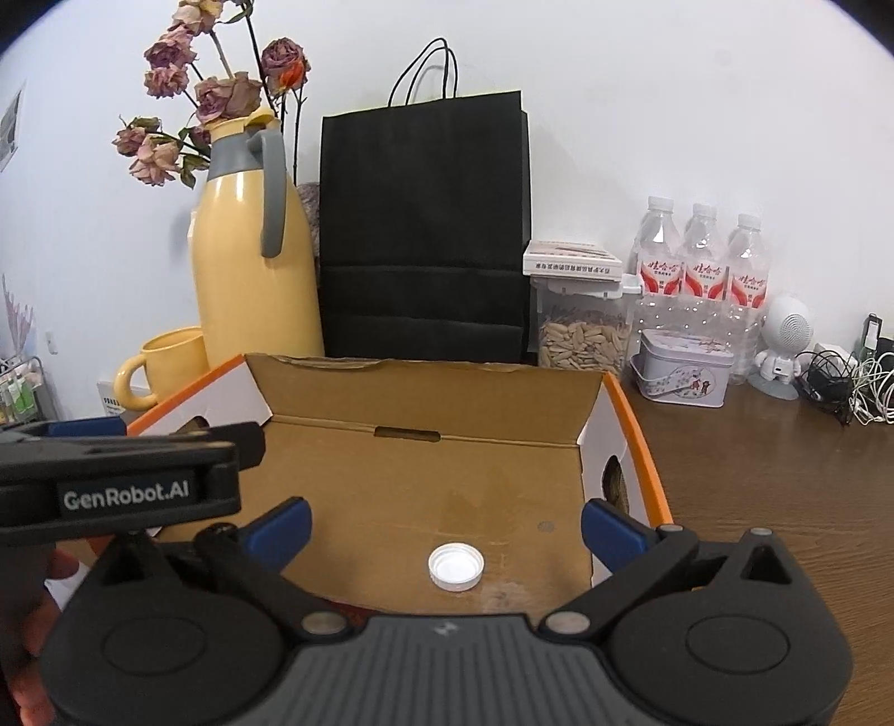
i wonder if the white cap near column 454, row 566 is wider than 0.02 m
Yep

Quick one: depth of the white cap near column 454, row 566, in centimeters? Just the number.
22.1

